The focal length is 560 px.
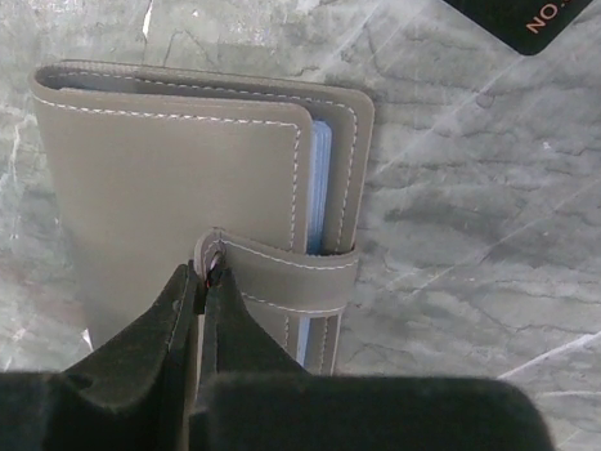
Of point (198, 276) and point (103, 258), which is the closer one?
point (198, 276)

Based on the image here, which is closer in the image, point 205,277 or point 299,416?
point 299,416

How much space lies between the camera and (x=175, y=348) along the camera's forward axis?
87 millimetres

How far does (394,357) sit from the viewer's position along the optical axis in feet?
0.591

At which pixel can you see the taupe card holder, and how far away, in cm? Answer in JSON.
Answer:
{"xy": [187, 177], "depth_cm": 13.4}

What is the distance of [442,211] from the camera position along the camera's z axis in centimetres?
14.5

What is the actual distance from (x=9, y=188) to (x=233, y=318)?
0.104 meters

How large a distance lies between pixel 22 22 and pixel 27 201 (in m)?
0.058

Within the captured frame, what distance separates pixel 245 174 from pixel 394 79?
0.131ft

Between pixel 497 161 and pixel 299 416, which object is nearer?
pixel 299 416

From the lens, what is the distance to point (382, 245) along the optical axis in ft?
0.507

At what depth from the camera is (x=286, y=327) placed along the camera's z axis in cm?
15.7

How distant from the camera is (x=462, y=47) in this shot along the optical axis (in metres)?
0.120

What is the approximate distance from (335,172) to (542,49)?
0.050 m

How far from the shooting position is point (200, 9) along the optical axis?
122 millimetres

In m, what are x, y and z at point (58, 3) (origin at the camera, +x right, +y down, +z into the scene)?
(-0.058, -0.053, 0.126)

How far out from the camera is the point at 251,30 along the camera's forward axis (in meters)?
0.124

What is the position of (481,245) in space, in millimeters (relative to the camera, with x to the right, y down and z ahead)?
(46, 5, 150)
